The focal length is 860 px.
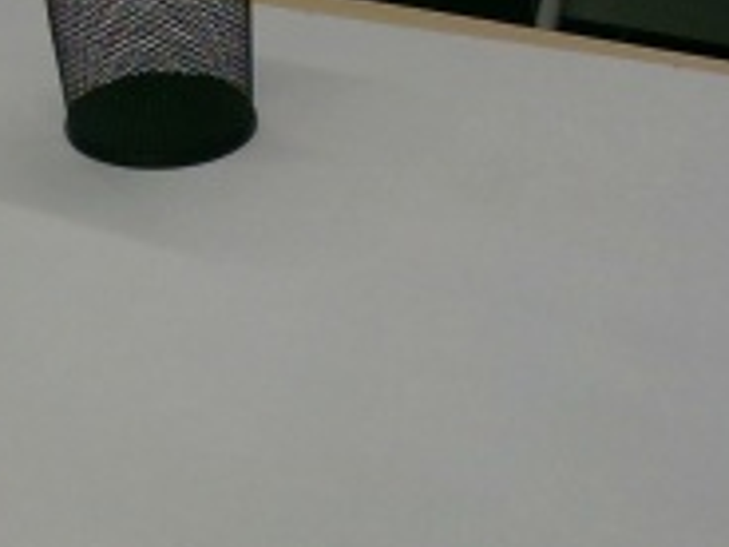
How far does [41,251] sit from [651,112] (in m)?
0.28

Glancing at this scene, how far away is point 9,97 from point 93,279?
15.6cm

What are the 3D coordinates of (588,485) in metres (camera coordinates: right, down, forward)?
(0.057, 0.054, 0.224)

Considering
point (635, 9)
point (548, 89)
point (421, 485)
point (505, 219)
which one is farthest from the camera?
point (635, 9)

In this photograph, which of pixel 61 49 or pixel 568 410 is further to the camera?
pixel 61 49

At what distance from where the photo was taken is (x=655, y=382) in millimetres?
260

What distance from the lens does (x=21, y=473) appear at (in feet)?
0.69

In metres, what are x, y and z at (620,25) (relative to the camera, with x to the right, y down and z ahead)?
(0.487, -0.476, 1.746)

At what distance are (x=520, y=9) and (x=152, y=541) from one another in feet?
6.19

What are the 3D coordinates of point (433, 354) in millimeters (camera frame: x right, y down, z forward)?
(20, 25, 262)

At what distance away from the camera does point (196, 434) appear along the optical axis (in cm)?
22.7

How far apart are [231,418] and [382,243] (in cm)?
10.1

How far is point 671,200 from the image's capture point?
34.9 centimetres

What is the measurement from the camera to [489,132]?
38.6 centimetres

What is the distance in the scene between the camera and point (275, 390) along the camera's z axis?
0.24 metres

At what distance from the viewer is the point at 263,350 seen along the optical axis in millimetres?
257

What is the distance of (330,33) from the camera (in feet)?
1.56

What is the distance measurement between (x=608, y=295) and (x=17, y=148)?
0.24 meters

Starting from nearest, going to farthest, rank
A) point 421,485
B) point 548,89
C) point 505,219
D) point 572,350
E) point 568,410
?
point 421,485 < point 568,410 < point 572,350 < point 505,219 < point 548,89

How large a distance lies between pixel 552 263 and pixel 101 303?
0.505 ft

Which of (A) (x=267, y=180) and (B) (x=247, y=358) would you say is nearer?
(B) (x=247, y=358)

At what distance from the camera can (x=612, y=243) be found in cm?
32.1
